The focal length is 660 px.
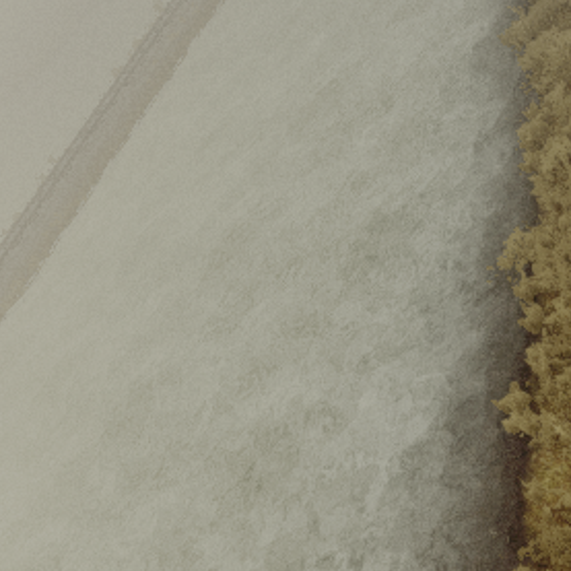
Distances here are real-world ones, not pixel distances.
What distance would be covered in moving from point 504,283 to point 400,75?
8.36 metres

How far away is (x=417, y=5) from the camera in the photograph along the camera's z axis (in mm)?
19359

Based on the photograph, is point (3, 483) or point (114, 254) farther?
point (114, 254)

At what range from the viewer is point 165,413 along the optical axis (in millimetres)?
15144

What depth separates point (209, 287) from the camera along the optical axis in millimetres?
17410

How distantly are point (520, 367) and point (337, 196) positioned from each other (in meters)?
7.35

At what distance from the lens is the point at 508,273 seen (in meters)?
11.2

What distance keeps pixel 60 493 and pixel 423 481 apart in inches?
402

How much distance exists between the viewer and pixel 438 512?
9.30m

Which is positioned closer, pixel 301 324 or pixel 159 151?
pixel 301 324

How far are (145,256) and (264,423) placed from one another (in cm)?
1018

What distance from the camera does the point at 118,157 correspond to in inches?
1166

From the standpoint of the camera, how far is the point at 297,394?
12750mm

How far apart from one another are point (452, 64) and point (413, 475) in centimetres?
1017

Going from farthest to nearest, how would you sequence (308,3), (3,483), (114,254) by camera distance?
(308,3) → (114,254) → (3,483)

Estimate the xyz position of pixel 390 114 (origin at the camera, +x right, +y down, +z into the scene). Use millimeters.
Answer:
(2352, -4007, 16844)

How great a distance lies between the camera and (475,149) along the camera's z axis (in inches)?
544

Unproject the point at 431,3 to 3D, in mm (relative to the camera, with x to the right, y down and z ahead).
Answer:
(3612, -7272, 18850)

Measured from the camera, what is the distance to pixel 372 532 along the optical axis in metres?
9.77

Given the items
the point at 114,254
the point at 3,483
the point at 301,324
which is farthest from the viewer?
the point at 114,254

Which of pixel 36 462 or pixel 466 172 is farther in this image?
pixel 36 462

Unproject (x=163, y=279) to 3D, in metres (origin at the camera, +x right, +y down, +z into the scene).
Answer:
(-3.70, -0.15, 19.45)
